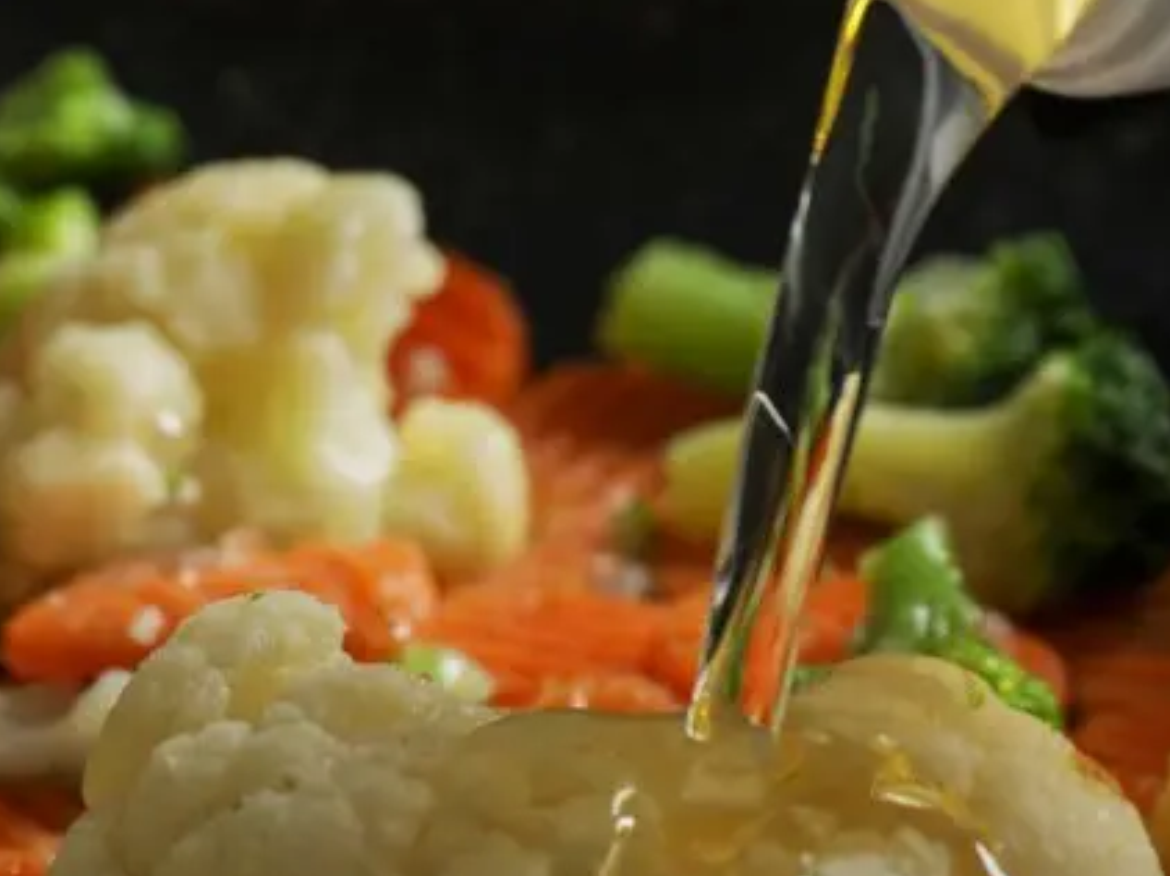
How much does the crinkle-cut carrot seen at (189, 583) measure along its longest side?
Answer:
The true length of the crinkle-cut carrot seen at (189, 583), not its pixel size, is 39 mm.
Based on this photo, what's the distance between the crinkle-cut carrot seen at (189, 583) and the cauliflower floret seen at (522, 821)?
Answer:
Measured point to point, the crinkle-cut carrot seen at (189, 583) and the cauliflower floret seen at (522, 821) are 113 mm apart.
